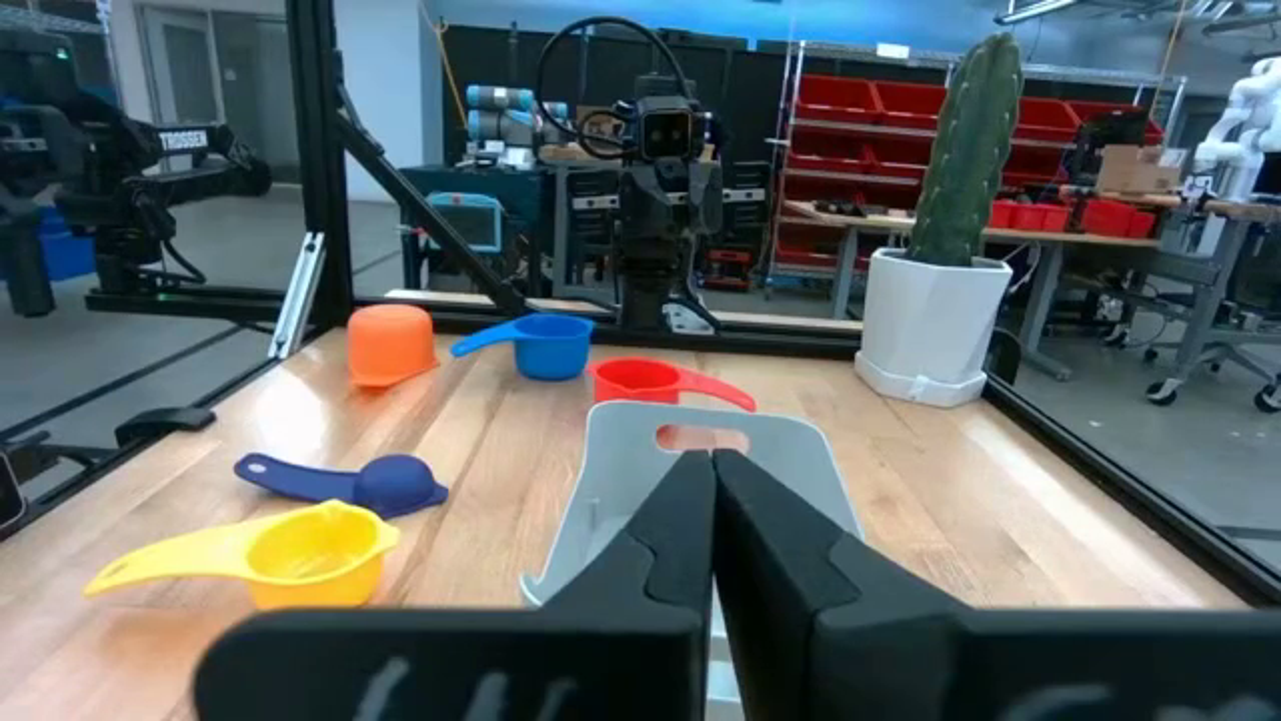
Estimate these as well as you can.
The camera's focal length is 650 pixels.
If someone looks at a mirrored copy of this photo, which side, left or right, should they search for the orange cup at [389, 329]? right
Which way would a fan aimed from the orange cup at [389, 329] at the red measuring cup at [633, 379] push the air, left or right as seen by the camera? right
